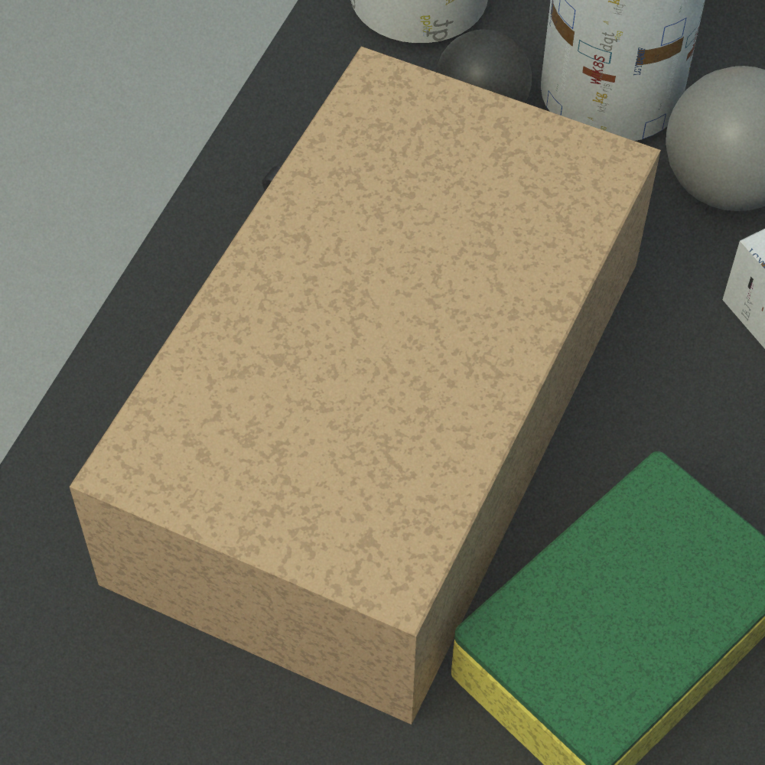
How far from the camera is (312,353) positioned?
22.00 inches

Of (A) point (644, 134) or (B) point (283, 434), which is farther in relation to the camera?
(A) point (644, 134)

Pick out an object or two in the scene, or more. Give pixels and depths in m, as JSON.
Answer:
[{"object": "box", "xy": [369, 379], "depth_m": 0.553}]

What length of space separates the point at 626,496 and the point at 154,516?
0.525ft

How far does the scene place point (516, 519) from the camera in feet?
1.984

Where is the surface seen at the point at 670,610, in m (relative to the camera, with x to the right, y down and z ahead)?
(0.093, 0.074, 0.547)

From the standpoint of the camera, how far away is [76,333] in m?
1.705

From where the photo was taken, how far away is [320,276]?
57.7 cm

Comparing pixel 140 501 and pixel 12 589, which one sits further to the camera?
pixel 12 589

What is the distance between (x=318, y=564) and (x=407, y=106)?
0.624ft

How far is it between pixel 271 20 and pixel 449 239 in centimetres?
142.2

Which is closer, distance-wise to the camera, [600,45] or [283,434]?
[283,434]

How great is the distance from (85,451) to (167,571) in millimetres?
87

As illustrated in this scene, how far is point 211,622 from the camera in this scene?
1.865 feet

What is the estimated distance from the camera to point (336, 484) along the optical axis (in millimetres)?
531

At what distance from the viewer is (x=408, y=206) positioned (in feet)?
1.949

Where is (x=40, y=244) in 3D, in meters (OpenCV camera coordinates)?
(-0.358, -0.145, 1.768)

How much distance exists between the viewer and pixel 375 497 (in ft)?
1.735
